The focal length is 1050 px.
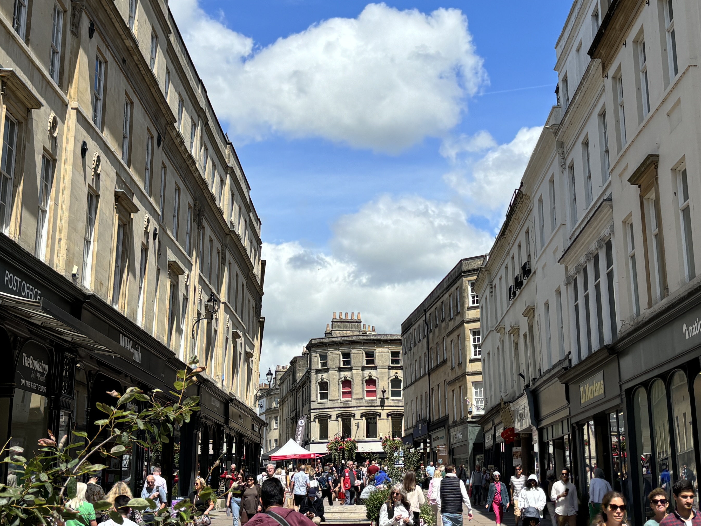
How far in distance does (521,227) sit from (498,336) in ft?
27.1

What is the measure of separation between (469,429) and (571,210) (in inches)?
1169

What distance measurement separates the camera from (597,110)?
26924 millimetres

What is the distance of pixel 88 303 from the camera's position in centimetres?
2275

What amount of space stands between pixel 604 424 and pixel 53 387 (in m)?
13.5

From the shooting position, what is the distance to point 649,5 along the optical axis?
21.2m

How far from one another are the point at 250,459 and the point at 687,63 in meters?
43.8

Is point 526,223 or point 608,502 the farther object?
point 526,223

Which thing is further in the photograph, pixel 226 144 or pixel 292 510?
pixel 226 144

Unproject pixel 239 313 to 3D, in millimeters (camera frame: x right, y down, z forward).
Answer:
(-5577, 2493, 53360)

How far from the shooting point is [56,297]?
20.9 m

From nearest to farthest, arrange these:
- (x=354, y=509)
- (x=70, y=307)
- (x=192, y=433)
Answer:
(x=70, y=307) < (x=192, y=433) < (x=354, y=509)

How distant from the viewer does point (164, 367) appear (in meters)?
32.1

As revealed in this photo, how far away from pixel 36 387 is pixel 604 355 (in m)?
12.9

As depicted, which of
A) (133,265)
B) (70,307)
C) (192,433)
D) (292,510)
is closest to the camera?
(292,510)

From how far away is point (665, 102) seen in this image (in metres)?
20.2

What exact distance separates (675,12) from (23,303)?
1276 centimetres

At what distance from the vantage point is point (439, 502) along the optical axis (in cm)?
2042

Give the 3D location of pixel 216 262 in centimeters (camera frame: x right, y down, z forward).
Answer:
(-574, -7, 4534)

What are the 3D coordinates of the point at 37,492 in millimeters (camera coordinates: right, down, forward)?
(-1198, 870, 4119)

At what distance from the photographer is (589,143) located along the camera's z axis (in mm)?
27973

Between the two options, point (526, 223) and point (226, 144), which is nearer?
point (526, 223)

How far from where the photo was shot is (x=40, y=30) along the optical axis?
20.5m
